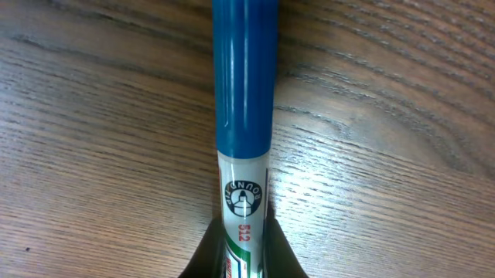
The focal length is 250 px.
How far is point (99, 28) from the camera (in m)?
0.062
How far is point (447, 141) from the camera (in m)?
0.080
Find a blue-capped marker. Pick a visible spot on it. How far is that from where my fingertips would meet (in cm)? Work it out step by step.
Where the fingertips would meet: at (244, 230), depth ≈ 9.5 cm
Blue-capped marker: at (244, 92), depth ≈ 6.0 cm
Forward = object depth − fingertip depth = 6.0 − 9.5 = -3.5 cm
Right of the fingertips ≈ 0.0 cm
Down from the fingertips ≈ -4.6 cm
Distance = √(forward² + right² + down²) = √((-3.5)² + 0.0² + (-4.6)²) = 5.8 cm
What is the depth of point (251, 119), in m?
0.063
